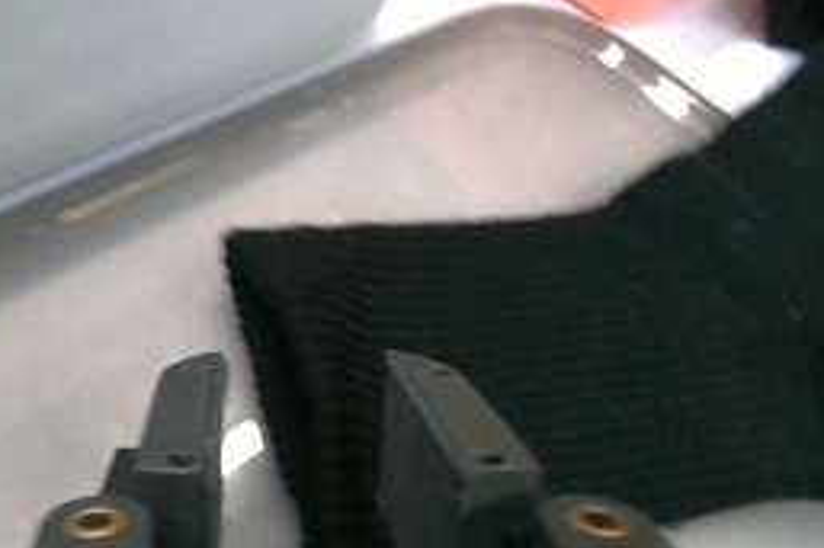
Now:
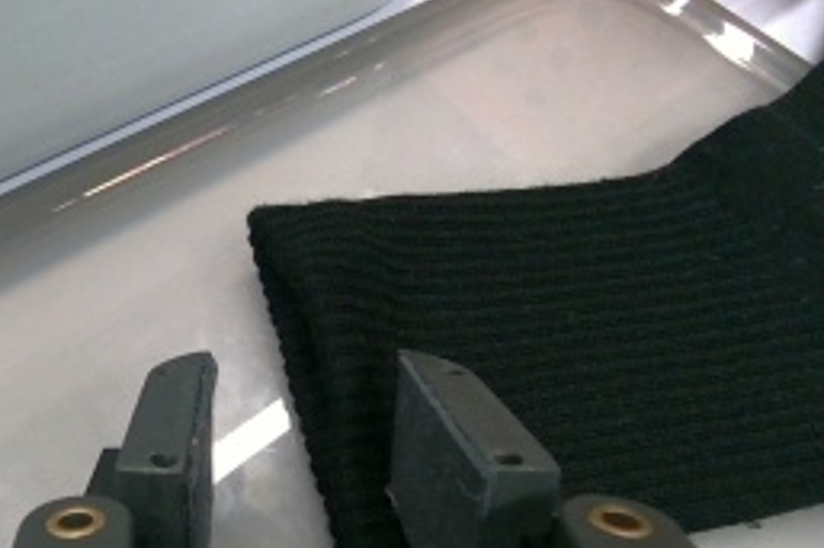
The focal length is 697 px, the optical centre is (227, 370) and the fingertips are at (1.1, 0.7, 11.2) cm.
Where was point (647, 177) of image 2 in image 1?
[586, 214]
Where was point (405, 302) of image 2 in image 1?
[370, 321]
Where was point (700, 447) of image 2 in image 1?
[629, 458]
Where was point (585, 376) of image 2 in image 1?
[528, 393]
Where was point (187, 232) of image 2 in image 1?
[160, 256]
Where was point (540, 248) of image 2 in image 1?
[489, 275]
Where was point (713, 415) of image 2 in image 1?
[641, 429]
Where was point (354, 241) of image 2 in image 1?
[323, 263]
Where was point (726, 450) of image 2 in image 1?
[651, 461]
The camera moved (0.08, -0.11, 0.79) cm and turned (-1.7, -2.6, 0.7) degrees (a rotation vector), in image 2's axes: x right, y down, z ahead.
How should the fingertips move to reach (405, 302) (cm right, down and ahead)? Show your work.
In image 1: (370, 321)
Lens distortion: small
Without the rotation = (370, 321) rotated by (1.7, 2.6, -0.7) degrees = (403, 298)
Shift in y = 298 - 302 = -4 px, too small to triangulate
Depth by eye ≈ 11.5 cm
Right of the camera = (x - centre x) × depth / focal length = (405 - 227) × 11.5 / 697 = 2.9 cm
Down from the camera = (y - centre y) × depth / focal length = (302 - 370) × 11.5 / 697 = -1.1 cm
From the fingertips = (right, down, depth) - fingertips = (2.9, -1.1, 11.5) - (1.1, 0.7, 11.2) = (1.8, -1.8, 0.3) cm
Would closing now pinch that exact spot? maybe
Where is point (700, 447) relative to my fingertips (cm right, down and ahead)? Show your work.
In image 1: (629, 458)
Lens distortion: small
Without the rotation = (629, 458) rotated by (1.7, 2.6, -0.7) degrees = (672, 434)
Shift in x = 672 - 700 = -28 px
Pixels from centre = 672 - 227 = 445 px
Depth = (focal length × move right - pixels from centre × move ahead) / shift = (697 × 0.08 - 445 × 0.79) / (-28) = (55.76 - 351.55) / (-28) = -295.79 / (-28) = 10.6 cm
Right of the camera = (x - centre x) × depth / focal length = (700 - 227) × 10.6 / 697 = 7.2 cm
Down from the camera = (y - centre y) × depth / focal length = (447 - 370) × 10.6 / 697 = 1.2 cm
From the fingertips = (right, down, depth) - fingertips = (7.2, 1.2, 10.6) - (1.1, 0.7, 11.2) = (6.1, 0.5, -0.6) cm
Would closing now pinch that exact spot? no
